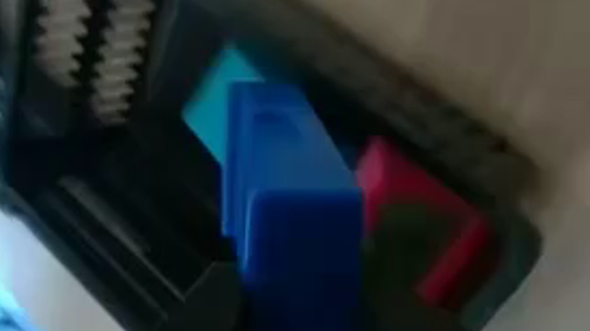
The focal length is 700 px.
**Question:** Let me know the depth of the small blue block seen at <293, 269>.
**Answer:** 3.7 inches.

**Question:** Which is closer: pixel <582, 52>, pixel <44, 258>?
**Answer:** Pixel <582, 52>.

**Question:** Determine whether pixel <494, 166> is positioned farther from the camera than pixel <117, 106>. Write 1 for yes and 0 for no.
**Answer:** 0

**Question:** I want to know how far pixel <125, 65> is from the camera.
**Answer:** 10.0 inches.

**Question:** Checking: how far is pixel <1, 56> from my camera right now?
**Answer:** 12.7 inches.

